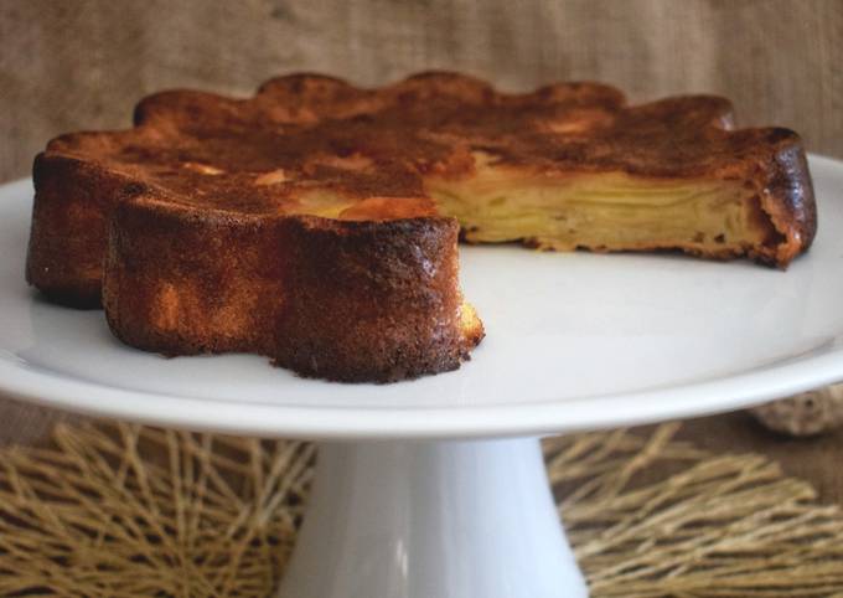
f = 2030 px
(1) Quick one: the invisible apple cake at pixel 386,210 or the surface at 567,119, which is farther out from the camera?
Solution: The surface at 567,119.
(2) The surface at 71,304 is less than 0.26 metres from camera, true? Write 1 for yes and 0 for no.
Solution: 0
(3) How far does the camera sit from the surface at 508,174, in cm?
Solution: 63.4 centimetres.
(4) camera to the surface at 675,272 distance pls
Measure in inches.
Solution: 23.8 inches.
